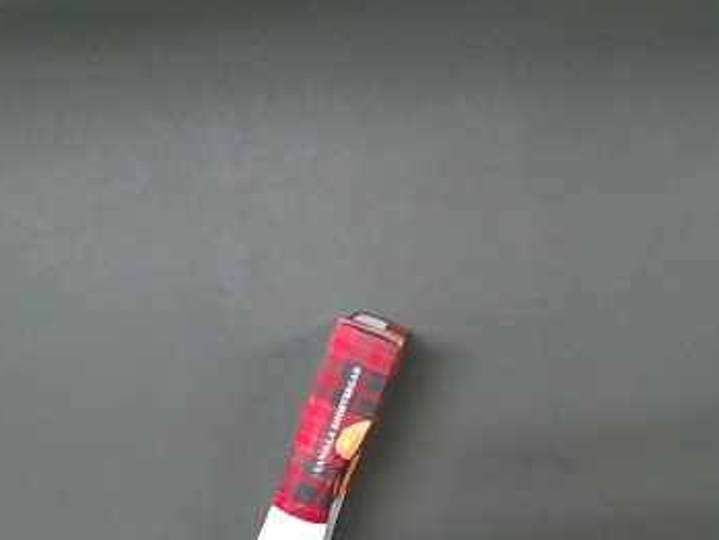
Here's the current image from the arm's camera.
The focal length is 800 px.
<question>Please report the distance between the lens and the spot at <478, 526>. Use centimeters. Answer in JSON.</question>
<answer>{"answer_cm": 54.7}</answer>
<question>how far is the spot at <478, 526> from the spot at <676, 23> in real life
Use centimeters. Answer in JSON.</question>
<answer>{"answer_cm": 36.5}</answer>
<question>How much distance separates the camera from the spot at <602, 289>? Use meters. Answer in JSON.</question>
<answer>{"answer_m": 0.542}</answer>
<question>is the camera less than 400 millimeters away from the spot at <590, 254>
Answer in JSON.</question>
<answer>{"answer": false}</answer>
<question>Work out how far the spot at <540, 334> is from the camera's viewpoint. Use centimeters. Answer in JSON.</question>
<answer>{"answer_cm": 54.5}</answer>
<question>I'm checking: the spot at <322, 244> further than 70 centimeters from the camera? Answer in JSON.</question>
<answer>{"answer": false}</answer>
